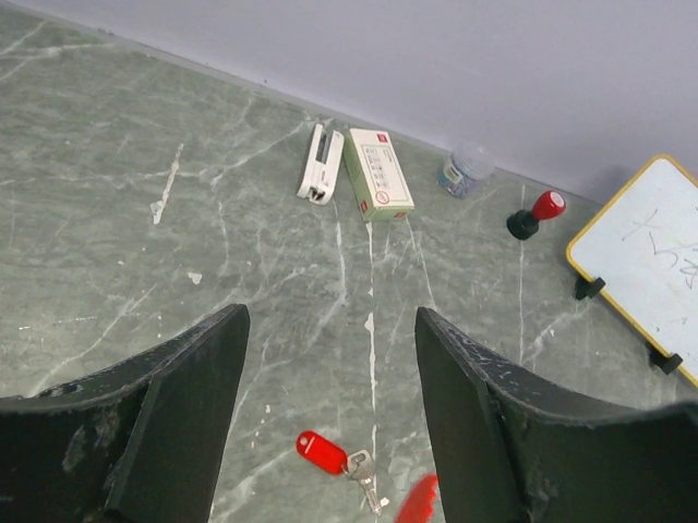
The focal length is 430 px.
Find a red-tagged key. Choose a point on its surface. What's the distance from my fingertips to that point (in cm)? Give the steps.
Where the fingertips would meet: pixel (351, 318), depth ≈ 14.9 cm
Red-tagged key: pixel (313, 447), depth ≈ 36.0 cm
Ahead = object depth − fingertip depth = 36.0 − 14.9 = 21.1 cm
Right of the fingertips ≈ -3.0 cm
Down from the fingertips ≈ 13.6 cm
Distance = √(ahead² + right² + down²) = √(21.1² + (-3.0)² + 13.6²) = 25.3 cm
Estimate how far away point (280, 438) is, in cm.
35.7
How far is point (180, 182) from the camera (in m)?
0.432
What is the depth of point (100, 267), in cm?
36.2
